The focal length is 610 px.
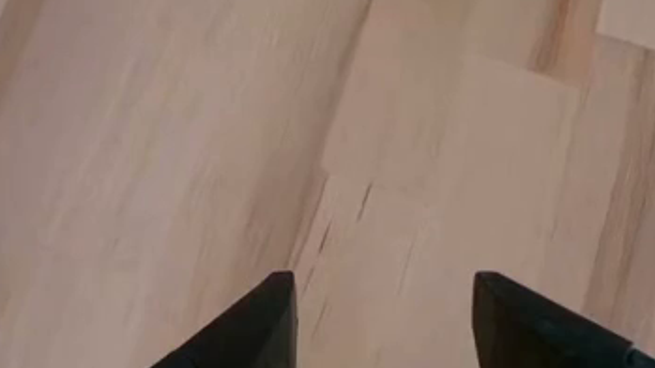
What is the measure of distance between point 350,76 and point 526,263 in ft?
0.330

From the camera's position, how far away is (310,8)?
0.817 ft

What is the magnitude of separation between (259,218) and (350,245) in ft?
0.116

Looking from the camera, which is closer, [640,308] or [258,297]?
[258,297]

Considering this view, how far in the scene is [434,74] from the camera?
24.5 centimetres

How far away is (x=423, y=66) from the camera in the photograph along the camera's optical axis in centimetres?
24.6

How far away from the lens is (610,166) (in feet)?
0.788

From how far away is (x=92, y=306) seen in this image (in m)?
0.221

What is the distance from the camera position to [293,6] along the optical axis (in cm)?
24.9

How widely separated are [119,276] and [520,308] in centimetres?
17.3

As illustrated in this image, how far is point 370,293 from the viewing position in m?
0.226

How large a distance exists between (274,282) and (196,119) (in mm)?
151

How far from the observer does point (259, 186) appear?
9.16 inches

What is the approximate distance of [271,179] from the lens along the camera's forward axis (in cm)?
23.3

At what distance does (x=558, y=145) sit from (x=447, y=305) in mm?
78

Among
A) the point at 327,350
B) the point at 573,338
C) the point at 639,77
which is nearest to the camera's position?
the point at 573,338

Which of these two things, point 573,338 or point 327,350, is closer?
point 573,338

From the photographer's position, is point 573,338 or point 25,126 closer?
point 573,338

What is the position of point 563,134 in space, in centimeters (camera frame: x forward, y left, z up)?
(24.2, -9.5, 2.0)

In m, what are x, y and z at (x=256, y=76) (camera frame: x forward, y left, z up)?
(0.242, 0.028, 0.043)

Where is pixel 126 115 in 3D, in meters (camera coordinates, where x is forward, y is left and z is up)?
(0.236, 0.078, 0.026)

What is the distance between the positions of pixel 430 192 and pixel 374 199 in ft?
0.073

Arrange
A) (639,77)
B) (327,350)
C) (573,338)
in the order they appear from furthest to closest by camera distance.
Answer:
1. (639,77)
2. (327,350)
3. (573,338)
